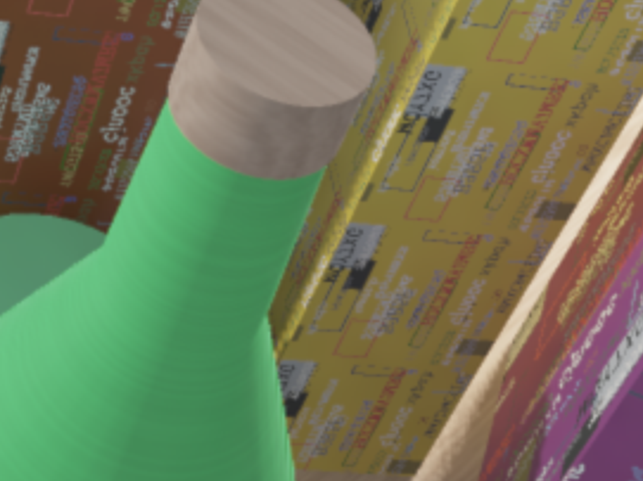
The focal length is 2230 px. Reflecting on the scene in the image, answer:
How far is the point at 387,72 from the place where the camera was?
1.922 feet

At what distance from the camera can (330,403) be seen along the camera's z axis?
2.188ft

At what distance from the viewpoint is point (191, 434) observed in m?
0.398

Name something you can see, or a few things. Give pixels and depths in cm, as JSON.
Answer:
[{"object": "bottle", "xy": [103, 463], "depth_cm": 39.8}, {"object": "box", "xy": [480, 27], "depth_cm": 55.5}]

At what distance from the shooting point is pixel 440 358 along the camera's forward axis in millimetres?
658
